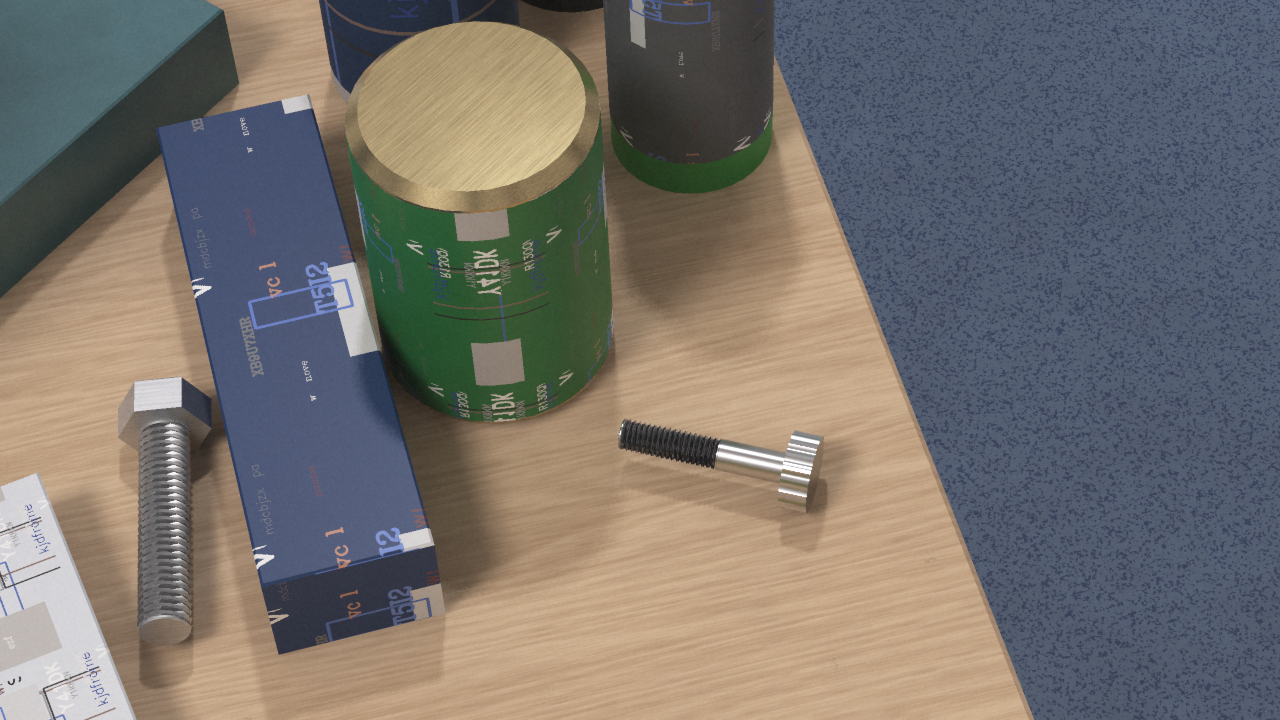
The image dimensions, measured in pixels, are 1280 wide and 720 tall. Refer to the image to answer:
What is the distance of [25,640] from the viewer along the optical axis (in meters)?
0.784

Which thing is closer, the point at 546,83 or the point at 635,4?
the point at 546,83

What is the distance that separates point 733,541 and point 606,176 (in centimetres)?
15.2

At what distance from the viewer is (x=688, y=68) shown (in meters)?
0.863

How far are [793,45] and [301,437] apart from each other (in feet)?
4.046

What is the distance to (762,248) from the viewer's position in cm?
89.7

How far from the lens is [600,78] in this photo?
945 millimetres

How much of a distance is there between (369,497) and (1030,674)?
3.106ft

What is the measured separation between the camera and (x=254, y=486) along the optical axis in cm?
79.9

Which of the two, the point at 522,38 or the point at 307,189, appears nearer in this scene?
the point at 522,38

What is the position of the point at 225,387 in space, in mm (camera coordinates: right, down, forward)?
(-124, 8, 821)

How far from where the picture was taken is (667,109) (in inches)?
34.66

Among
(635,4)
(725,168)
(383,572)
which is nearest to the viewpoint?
(383,572)

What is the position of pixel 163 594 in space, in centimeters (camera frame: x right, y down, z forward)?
(-13.9, 6.8, 80.0)

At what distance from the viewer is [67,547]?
80.4 cm

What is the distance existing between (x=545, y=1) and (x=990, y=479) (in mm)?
865

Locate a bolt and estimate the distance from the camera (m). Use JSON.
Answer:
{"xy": [164, 498], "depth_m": 0.821}

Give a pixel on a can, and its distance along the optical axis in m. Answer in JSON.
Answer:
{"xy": [484, 218], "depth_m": 0.774}

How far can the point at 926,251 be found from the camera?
1877 millimetres
